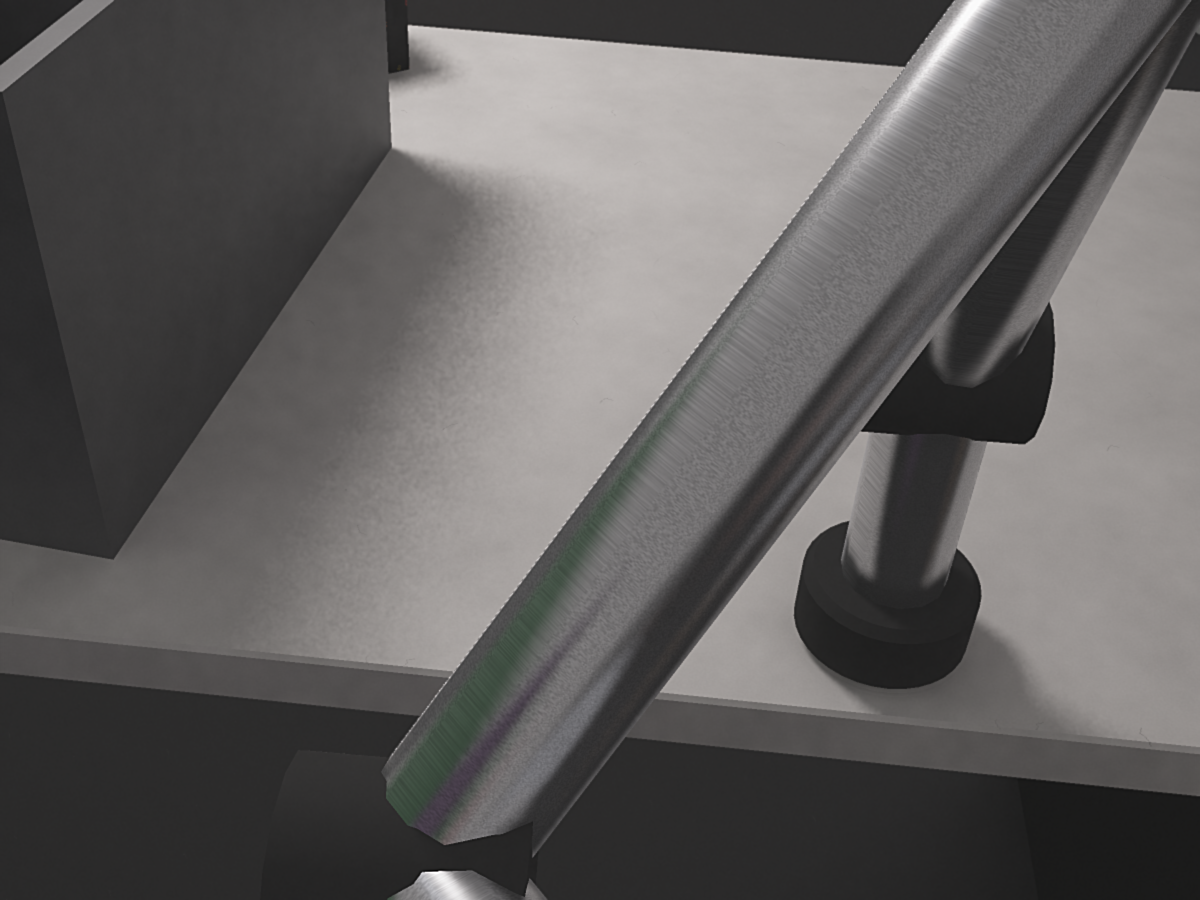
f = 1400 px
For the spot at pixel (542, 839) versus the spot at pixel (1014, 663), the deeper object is the spot at pixel (1014, 663).
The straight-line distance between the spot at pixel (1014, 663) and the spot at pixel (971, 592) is 4.3 centimetres.
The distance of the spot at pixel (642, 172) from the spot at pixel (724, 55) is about 20.0 centimetres.
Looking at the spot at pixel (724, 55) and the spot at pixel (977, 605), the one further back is the spot at pixel (724, 55).
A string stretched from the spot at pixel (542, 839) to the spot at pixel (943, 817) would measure 120.9 centimetres.
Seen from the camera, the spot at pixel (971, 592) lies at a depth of 57.5 centimetres.
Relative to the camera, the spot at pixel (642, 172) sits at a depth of 90.9 centimetres.
